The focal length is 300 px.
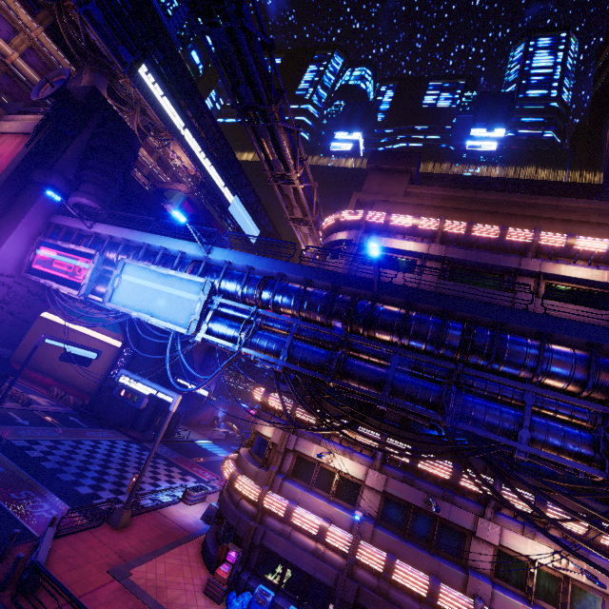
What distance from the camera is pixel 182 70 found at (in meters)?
44.4

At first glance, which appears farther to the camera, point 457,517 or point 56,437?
point 56,437

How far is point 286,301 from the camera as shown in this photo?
15469mm

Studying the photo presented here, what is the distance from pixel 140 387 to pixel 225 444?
101 feet

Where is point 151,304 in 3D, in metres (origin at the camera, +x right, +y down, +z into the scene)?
(-8.68, 0.03, 17.30)

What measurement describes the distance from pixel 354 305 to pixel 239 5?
48.2ft

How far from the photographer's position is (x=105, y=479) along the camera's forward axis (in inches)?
847

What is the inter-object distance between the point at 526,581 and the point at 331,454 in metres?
9.43

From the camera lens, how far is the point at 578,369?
11.0 m

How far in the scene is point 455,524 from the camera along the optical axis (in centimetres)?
1414

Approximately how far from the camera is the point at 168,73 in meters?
44.5

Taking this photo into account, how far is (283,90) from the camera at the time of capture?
59.5ft

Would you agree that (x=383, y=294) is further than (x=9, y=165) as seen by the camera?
No

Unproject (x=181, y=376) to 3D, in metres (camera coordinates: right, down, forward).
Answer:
(-15.43, 9.00, 38.12)

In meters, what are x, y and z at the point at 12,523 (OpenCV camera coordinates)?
(-13.48, 10.14, 14.07)

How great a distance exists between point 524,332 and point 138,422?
3802cm

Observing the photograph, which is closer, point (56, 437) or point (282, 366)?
point (282, 366)

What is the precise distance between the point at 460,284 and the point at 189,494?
2355 centimetres

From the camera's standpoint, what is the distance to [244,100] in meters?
17.4

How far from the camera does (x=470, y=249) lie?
62.4 feet

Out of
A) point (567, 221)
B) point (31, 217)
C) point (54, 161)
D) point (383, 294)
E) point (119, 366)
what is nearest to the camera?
point (383, 294)

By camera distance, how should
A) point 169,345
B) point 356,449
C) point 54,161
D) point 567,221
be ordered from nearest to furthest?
1. point 356,449
2. point 169,345
3. point 567,221
4. point 54,161

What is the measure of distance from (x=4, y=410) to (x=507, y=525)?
37.5 metres
